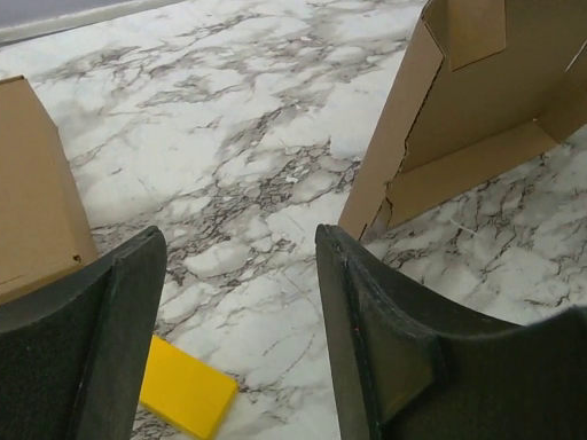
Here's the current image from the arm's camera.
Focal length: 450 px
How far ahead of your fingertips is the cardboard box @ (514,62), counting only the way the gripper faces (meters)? 0.126 m.
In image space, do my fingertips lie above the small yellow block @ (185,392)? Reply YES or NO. YES.
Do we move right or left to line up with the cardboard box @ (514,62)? Right.
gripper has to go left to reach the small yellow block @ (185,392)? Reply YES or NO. YES.
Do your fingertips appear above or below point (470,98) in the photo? Below.
